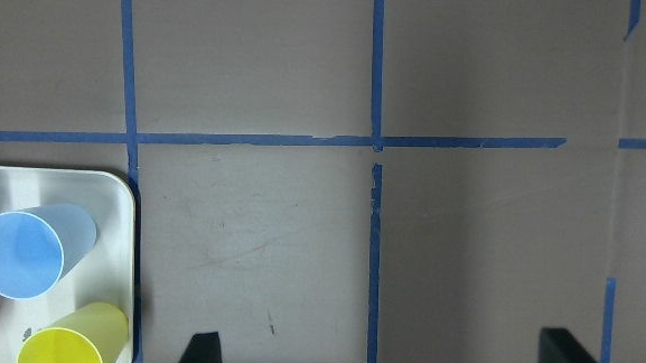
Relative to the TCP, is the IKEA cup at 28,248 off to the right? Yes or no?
no
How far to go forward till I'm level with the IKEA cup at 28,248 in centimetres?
31.5
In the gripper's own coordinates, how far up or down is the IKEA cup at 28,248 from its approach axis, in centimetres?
down 6.6
